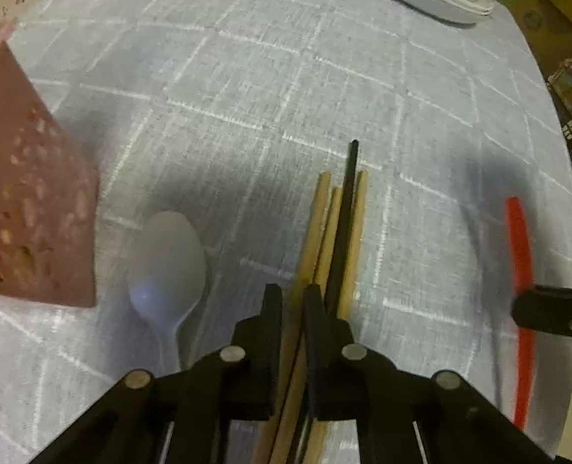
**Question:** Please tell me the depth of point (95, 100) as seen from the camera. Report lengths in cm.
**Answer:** about 14.8 cm

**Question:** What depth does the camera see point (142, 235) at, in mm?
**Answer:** about 130 mm

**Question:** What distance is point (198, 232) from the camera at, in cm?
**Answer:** about 13.7 cm

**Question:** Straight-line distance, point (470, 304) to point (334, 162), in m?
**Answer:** about 0.113 m

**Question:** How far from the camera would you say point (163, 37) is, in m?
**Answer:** about 0.171 m

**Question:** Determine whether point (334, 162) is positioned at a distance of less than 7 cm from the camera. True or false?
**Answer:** false

